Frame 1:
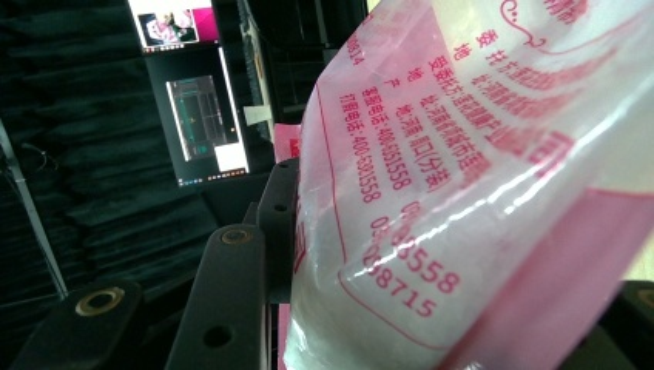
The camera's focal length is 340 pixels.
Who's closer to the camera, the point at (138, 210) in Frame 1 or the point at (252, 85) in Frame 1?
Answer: The point at (252, 85) in Frame 1.
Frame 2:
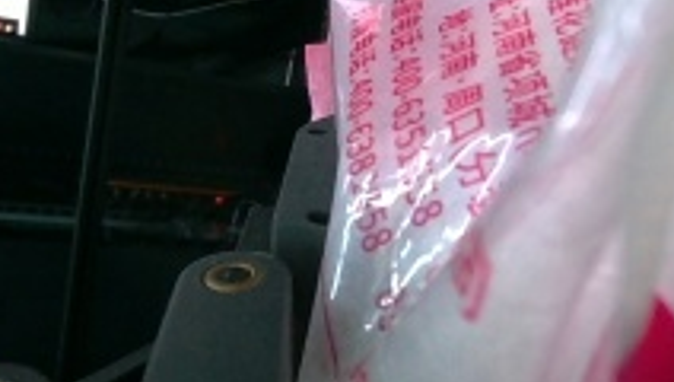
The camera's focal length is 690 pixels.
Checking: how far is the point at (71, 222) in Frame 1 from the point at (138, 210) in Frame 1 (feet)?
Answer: 1.5 feet.
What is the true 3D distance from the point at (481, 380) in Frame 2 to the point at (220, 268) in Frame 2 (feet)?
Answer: 0.1 feet.
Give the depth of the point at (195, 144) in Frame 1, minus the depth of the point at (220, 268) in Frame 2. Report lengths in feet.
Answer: 6.7 feet.
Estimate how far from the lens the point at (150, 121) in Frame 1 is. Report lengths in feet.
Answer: 7.6 feet.
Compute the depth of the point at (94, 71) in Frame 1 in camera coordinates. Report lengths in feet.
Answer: 7.2 feet.
